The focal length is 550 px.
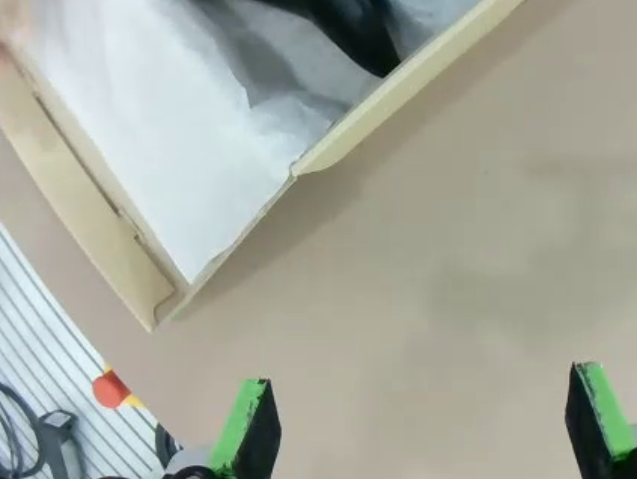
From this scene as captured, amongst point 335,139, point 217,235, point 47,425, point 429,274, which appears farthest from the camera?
point 47,425

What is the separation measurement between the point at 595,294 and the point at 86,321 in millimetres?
440

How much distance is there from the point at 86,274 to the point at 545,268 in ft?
1.28

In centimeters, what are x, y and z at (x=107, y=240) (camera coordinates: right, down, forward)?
(-16.0, 0.2, 39.7)

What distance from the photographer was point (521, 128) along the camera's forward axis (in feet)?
1.12

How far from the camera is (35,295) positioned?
0.62m

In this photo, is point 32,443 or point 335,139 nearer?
point 335,139

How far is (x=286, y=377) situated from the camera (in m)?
0.44

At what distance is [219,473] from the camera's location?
0.333ft

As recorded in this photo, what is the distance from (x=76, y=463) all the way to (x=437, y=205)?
0.56 m

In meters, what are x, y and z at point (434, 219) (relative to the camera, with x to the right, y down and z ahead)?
(0.080, -0.014, 0.375)

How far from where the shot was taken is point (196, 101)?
27.1 cm

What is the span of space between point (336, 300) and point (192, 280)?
11.3 cm

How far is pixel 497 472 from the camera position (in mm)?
401

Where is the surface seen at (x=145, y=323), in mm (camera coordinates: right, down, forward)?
(-125, 60, 381)

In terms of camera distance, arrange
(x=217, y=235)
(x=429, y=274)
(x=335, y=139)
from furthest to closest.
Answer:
(x=429, y=274), (x=217, y=235), (x=335, y=139)

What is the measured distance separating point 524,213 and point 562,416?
0.16 m

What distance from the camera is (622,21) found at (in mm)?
301

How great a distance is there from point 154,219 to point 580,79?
0.973 ft

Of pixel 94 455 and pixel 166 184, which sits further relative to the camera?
pixel 94 455

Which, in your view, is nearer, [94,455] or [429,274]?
[429,274]

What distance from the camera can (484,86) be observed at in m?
0.34

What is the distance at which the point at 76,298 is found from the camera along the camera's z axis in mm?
493
